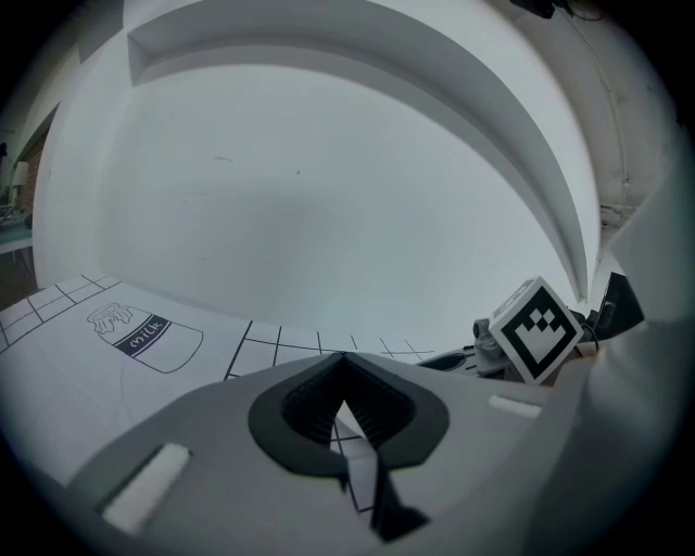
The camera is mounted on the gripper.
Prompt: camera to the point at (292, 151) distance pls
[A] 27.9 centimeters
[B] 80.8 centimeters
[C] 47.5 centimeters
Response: [A] 27.9 centimeters

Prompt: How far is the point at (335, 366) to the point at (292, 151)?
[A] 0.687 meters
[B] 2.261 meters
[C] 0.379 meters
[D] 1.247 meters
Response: [C] 0.379 meters

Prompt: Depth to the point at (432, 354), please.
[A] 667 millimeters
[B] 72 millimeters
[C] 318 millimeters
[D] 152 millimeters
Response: [C] 318 millimeters

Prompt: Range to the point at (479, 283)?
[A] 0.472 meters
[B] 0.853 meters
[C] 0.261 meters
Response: [A] 0.472 meters

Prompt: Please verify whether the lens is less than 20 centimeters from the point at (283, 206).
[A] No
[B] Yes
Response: [A] No

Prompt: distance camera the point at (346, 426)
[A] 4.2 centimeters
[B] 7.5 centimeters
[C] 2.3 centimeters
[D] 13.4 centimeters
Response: [D] 13.4 centimeters

